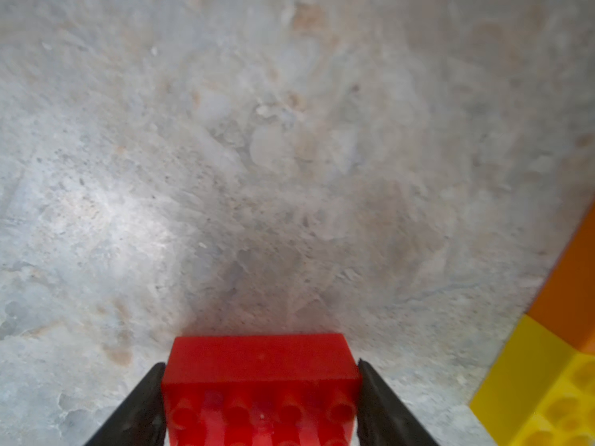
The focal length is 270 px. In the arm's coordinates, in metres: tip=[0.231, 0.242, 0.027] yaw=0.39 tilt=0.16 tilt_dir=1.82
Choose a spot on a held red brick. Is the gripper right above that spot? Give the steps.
Held red brick: pixel (258, 386)
Going straight down, the gripper lands at: (259, 372)
Error right in the picture ≈ 0.000 m
Error up in the picture ≈ 0.007 m (measured parallel to the ground, though from here the point appears below the landing spot)
Picture right, in the arm's axes = (cos(yaw), sin(yaw)) = (cos(0.39), sin(0.39)) = (0.925, 0.380)
Picture up, in the arm's axes = (-sin(yaw), cos(yaw)) = (-0.380, 0.925)
Move = error right × picture right + error up × picture up = 0.000 × (0.925, 0.380) + 0.007 × (-0.380, 0.925) = (-0.003, 0.006) m
New position = tip + move = (0.231, 0.242) + (-0.003, 0.006) = (0.228, 0.248) m
Length of the move = √((-0.003)² + 0.006²) = 0.007 m
Lined up (within 0.02 m)? 0.007 < 0.02, so yes
